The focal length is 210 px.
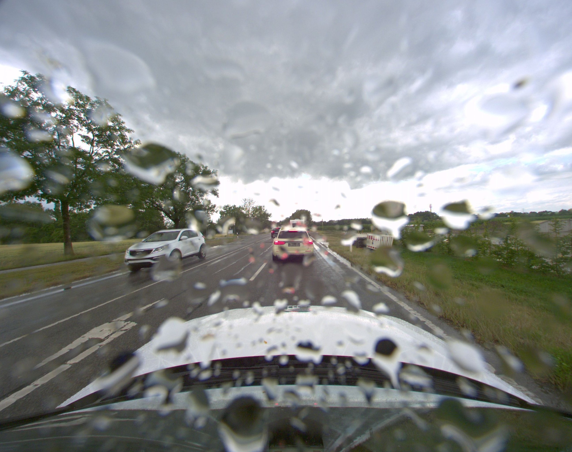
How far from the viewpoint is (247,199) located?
71989 mm

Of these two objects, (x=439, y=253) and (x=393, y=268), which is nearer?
(x=393, y=268)

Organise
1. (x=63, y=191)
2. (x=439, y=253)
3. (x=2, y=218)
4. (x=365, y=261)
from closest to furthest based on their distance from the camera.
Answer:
(x=365, y=261) < (x=439, y=253) < (x=63, y=191) < (x=2, y=218)

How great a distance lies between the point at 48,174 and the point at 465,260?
70.0 ft

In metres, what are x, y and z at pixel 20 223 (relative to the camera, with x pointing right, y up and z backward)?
(-82.72, 0.52, -65.67)

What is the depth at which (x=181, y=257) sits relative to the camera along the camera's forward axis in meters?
9.10

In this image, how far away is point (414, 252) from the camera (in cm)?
1214

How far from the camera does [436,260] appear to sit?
972 cm

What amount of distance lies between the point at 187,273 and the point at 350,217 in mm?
8247

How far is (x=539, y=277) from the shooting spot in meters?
6.13

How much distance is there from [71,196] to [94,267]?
5199mm

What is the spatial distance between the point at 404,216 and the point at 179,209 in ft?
86.4

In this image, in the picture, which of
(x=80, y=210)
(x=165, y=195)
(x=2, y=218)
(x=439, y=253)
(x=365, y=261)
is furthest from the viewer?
(x=2, y=218)

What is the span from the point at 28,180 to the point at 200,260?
11657mm

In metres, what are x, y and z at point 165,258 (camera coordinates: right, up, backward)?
(-5.02, -1.37, -8.65)

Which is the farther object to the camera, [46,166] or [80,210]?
[80,210]

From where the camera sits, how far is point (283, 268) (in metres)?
8.23

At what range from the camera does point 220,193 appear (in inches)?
1248

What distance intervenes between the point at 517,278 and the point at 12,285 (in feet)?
54.2

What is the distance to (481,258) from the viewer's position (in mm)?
8636

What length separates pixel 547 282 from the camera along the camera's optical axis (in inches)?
228

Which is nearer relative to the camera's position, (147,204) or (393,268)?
(393,268)

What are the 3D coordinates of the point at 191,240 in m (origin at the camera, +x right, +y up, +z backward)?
(-4.69, -0.74, -10.20)
